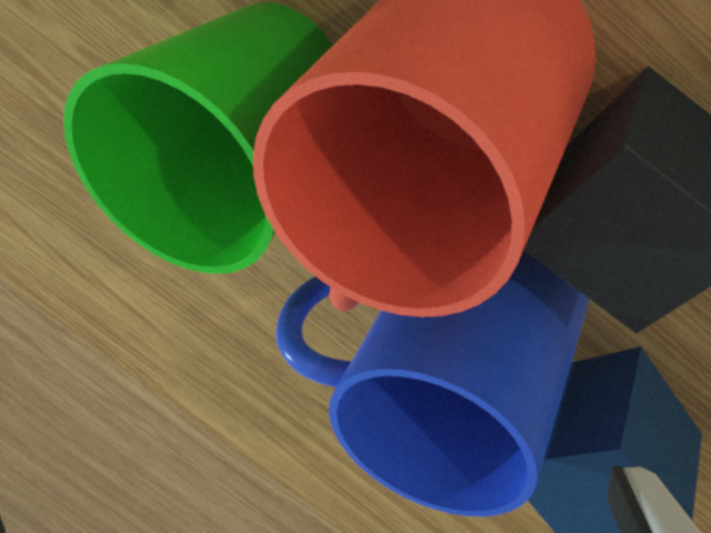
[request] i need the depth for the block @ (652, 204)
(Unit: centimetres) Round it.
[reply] 20 centimetres.
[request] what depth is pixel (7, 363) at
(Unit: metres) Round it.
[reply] 2.18 metres.
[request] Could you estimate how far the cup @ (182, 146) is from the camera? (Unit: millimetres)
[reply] 277 millimetres.
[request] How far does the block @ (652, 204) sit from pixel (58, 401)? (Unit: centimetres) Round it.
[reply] 226 centimetres.
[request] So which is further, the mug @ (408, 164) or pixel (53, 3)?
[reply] Pixel (53, 3).
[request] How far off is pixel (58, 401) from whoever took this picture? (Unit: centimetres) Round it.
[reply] 220 centimetres.
